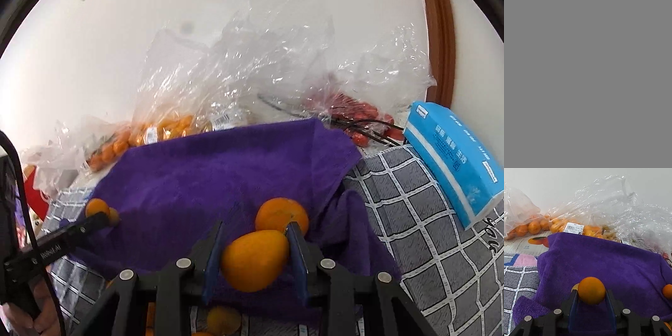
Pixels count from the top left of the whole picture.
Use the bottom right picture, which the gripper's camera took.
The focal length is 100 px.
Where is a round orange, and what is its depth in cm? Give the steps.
Position in the image: (592, 290)
Edge pixels: (579, 297), (603, 285)
Apparent size = sqrt((603 - 579)^2 + (297 - 285)^2) = 27 px
Real size: about 3.1 cm
Distance = focal length * real size / apparent size = 100 * 3.1 / 27 = 11.5 cm
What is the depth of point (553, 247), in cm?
17.2
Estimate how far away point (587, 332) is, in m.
0.09
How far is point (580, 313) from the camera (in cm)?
13.1
